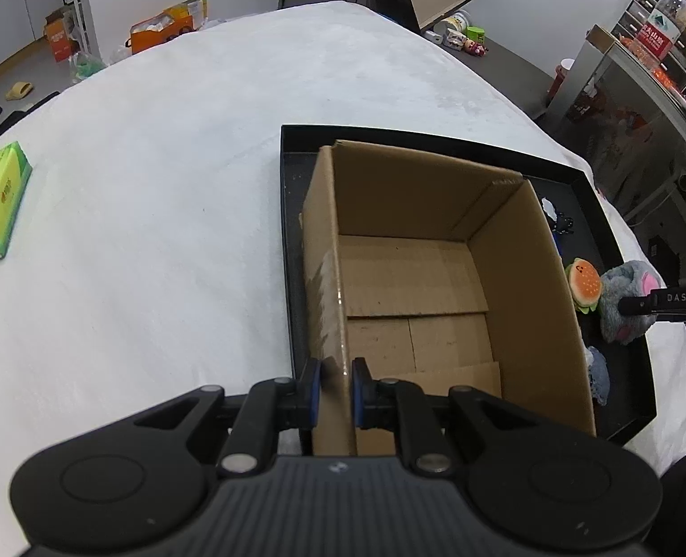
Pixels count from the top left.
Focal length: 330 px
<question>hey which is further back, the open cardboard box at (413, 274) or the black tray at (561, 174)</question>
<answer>the black tray</answer>
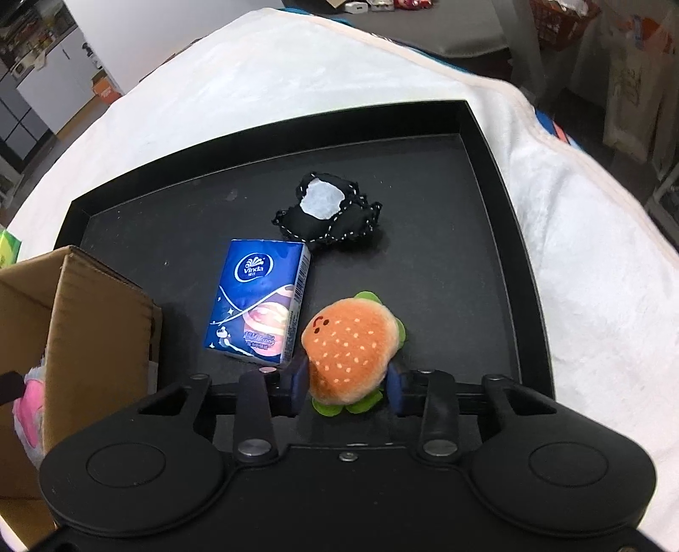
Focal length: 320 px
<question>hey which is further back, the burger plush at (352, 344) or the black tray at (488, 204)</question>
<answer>the black tray</answer>
